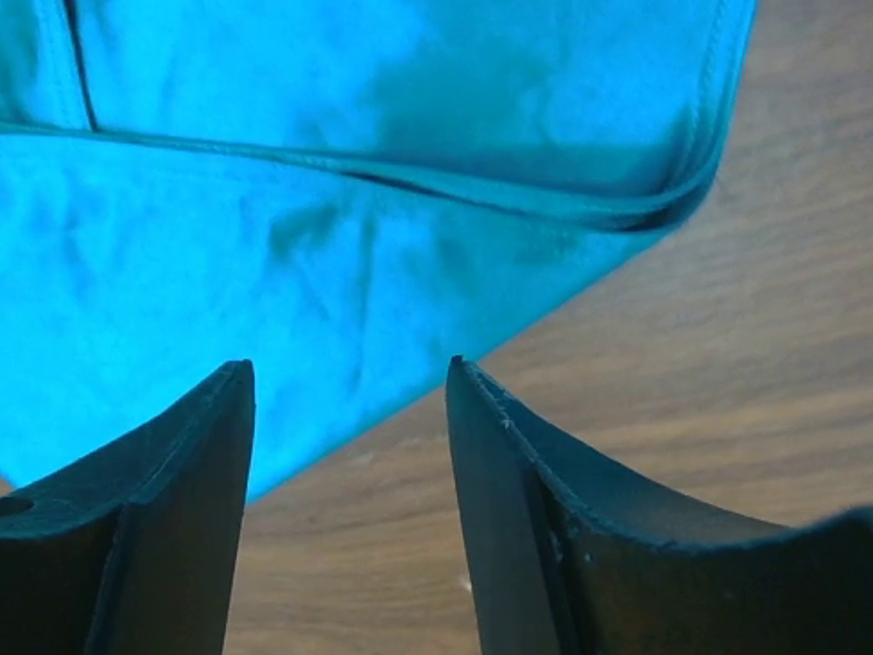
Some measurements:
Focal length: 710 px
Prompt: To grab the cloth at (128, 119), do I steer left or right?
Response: left

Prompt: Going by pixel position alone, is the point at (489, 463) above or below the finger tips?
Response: below

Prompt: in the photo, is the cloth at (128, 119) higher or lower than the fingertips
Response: higher

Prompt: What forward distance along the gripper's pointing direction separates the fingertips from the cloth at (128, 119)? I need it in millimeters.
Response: 81 mm

